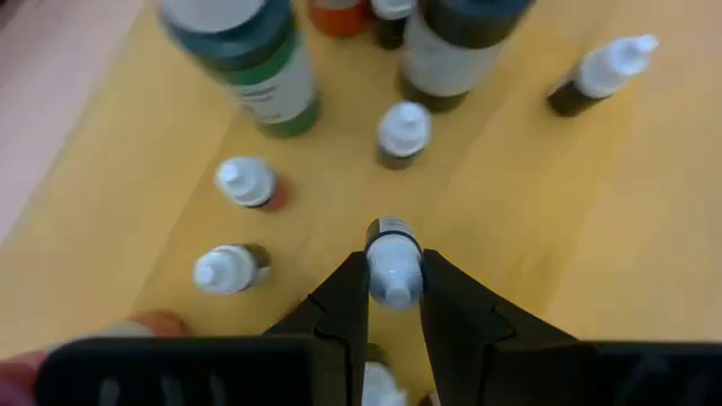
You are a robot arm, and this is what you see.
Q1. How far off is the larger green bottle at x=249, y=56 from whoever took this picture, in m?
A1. Around 0.09 metres.

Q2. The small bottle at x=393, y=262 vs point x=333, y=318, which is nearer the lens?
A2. Point x=333, y=318 is the nearer one.

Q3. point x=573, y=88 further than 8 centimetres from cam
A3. Yes

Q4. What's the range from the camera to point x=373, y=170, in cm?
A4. It's roughly 16 centimetres from the lens.

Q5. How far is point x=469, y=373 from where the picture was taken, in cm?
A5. The camera is 6 centimetres from point x=469, y=373.

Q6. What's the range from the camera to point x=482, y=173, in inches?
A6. Maybe 6 inches.

